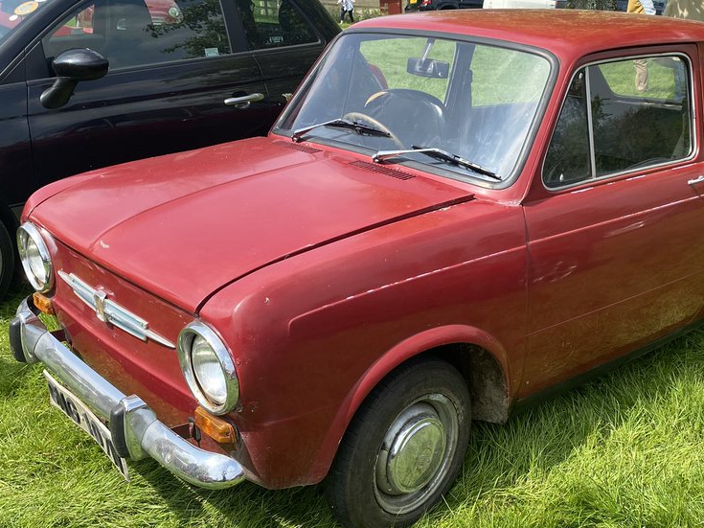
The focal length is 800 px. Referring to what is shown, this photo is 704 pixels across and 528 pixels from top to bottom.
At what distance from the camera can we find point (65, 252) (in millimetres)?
3008

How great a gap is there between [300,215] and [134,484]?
127 centimetres

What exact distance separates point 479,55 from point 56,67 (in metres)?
2.26

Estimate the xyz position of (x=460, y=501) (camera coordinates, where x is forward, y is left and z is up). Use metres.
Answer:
(3.03, -0.41, -0.89)

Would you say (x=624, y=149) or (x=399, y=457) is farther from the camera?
(x=624, y=149)

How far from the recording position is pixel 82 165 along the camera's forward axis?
185 inches

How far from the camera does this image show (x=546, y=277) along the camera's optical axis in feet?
9.68

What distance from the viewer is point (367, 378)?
8.27ft

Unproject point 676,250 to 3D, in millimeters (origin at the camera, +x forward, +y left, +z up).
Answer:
(3443, -1423, 58)

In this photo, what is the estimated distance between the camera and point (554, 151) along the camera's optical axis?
3030 millimetres

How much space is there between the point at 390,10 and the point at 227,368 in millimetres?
42920

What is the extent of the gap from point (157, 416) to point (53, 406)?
1067 millimetres

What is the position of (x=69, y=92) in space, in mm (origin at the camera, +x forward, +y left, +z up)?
(4527, 1562, 954)

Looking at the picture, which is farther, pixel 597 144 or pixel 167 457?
pixel 597 144

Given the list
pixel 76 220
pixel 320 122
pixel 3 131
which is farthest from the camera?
pixel 3 131

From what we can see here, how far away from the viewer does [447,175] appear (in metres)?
3.07

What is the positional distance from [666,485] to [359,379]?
1408mm

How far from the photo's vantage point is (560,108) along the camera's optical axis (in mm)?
3049

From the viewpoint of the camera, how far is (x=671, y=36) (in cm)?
355

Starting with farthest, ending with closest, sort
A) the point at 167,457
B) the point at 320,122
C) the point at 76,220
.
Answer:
the point at 320,122 > the point at 76,220 > the point at 167,457

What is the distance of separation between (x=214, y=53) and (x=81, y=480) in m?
2.95

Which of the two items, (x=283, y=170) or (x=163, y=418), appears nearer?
(x=163, y=418)

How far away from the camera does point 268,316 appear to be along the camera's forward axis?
229 cm
